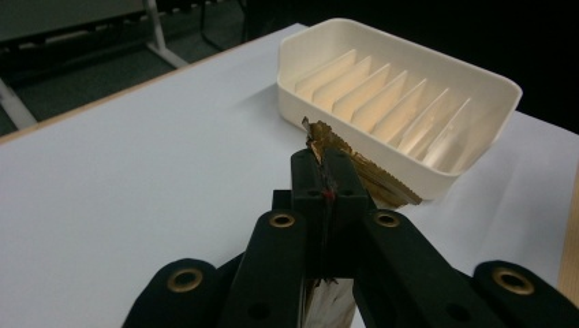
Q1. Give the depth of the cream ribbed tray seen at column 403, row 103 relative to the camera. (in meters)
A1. Approximately 0.320 meters.

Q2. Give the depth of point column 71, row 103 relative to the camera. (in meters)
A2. Approximately 1.424 meters.

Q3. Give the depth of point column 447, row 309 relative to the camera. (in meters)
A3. Approximately 0.049 meters.

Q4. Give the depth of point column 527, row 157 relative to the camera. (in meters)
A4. Approximately 0.364 meters.

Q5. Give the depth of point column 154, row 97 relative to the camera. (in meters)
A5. Approximately 0.392 meters.

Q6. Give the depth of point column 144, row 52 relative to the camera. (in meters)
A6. Approximately 1.794 meters.

